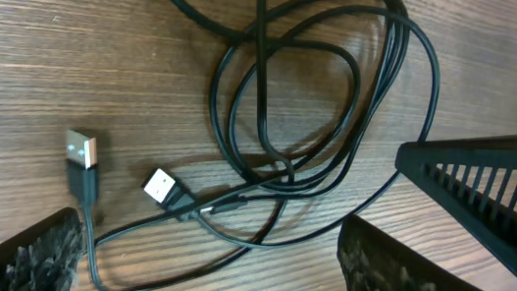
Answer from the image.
**Looking at this frame, should the TCP go left to align with the black USB plug @ (81, 167)? Return a boolean.**
true

